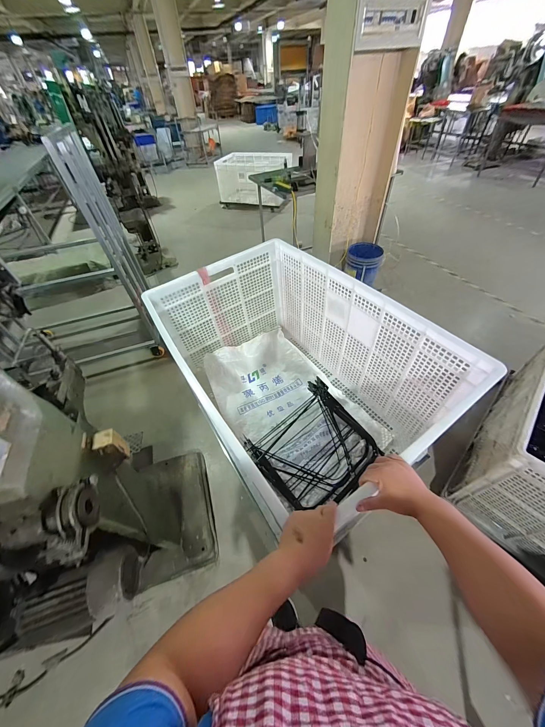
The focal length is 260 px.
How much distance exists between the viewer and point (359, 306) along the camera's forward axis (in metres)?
0.939

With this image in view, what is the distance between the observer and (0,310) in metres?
0.615

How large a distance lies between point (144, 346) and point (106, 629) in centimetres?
151.4

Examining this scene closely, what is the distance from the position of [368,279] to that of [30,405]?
2.026 meters

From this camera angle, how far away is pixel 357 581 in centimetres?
102.2

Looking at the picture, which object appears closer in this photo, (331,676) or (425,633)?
(331,676)

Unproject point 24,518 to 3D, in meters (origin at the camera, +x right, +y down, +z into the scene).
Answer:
(-0.427, 0.267, 0.442)

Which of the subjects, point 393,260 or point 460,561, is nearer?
point 460,561

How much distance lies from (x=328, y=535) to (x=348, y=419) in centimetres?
65.1

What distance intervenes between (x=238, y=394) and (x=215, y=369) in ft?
0.527

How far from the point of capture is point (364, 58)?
1274mm

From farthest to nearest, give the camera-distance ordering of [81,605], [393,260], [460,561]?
[393,260]
[81,605]
[460,561]

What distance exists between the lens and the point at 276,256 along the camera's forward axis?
3.861 ft

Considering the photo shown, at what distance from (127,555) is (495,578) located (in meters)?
0.790

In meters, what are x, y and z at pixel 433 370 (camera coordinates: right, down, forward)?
(0.498, 0.023, 0.798)

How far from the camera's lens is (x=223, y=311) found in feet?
4.051

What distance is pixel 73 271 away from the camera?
1.432 metres

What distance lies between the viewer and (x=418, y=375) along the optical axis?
85.5 cm

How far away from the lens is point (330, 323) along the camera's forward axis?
113.6 cm

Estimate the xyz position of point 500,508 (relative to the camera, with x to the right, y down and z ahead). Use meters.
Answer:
(0.826, 0.523, 0.929)

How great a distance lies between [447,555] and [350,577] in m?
0.866

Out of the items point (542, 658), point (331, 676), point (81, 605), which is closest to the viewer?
point (331, 676)

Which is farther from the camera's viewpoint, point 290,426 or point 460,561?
point 290,426
